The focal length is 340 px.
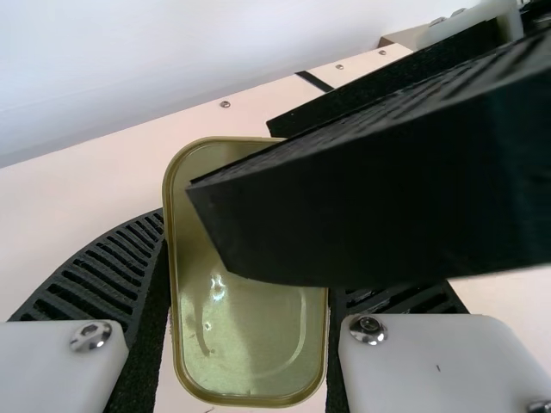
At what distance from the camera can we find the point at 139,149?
39.3 centimetres

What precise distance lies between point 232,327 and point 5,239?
286mm

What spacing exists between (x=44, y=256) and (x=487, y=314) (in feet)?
1.322

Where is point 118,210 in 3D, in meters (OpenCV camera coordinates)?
(-0.156, 0.009, 0.331)

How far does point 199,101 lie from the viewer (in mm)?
516

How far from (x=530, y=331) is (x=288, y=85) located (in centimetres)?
42.9

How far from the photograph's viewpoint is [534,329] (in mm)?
306

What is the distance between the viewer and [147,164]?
0.377 m

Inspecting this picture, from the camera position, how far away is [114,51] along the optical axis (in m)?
0.393

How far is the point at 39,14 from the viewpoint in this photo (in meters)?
0.324

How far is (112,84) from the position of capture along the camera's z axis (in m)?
0.416

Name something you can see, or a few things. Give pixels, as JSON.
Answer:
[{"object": "can", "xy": [250, 343]}]

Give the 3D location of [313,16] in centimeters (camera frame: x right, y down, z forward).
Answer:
(6.5, -31.5, 56.9)

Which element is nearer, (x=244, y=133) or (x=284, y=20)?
(x=244, y=133)

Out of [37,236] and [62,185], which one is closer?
[37,236]

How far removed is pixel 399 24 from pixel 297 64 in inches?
12.56

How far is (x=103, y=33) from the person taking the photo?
37.3 centimetres

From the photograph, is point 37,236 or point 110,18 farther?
point 110,18
